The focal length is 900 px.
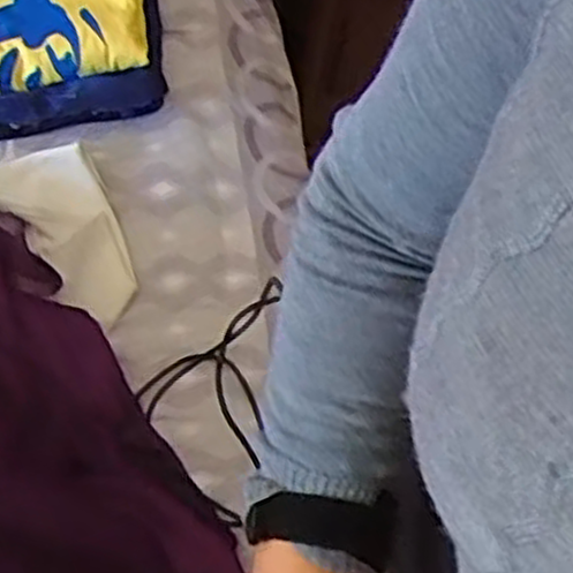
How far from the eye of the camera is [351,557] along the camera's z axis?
39.6 centimetres

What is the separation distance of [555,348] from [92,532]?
55.4 centimetres

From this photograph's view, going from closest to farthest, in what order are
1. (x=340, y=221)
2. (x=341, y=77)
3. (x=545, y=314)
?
(x=545, y=314) → (x=340, y=221) → (x=341, y=77)

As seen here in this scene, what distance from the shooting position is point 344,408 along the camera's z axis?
39.7cm

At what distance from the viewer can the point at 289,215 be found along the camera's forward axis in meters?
0.93

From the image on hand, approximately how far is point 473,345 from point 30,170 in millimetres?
767

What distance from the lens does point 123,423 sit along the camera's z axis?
2.576ft

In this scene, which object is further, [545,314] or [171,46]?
[171,46]

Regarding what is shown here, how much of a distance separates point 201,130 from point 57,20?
19.6 cm

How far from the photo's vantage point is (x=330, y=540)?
399 millimetres

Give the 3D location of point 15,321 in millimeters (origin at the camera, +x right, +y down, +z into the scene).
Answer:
(-227, 29, 743)

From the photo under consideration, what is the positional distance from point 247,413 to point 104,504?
180 mm

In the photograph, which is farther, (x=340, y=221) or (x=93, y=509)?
(x=93, y=509)

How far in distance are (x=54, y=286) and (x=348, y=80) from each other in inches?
19.15

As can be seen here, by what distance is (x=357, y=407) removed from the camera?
15.63 inches

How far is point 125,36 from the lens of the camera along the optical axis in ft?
2.96

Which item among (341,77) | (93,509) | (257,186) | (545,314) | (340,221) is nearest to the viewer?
(545,314)

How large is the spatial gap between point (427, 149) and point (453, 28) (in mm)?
53

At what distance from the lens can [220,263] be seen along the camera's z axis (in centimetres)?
88.0

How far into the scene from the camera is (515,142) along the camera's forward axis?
20.3 cm

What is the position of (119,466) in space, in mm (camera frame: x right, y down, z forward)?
(-139, 149, 746)

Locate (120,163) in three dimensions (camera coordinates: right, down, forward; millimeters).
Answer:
(-170, -126, 905)

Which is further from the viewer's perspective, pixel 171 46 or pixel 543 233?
pixel 171 46
